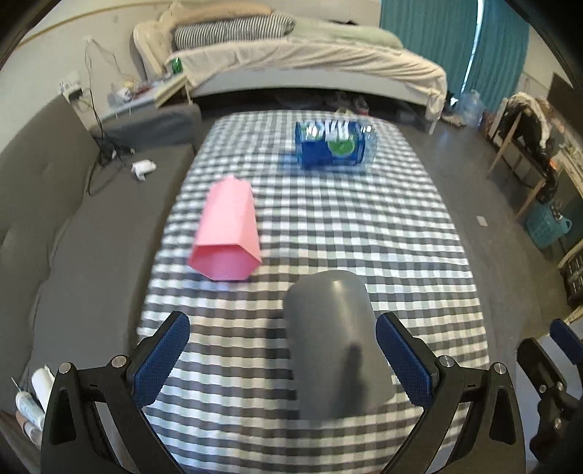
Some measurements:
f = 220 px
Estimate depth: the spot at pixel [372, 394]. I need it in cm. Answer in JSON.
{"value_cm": 11.1}
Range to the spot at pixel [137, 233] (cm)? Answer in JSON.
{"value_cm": 52.7}
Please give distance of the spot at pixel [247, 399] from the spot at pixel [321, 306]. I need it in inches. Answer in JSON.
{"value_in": 4.5}
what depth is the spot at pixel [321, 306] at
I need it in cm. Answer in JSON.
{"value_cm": 14.2}
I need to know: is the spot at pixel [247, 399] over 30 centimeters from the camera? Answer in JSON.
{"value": false}
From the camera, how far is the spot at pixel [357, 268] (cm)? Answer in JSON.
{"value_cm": 23.1}
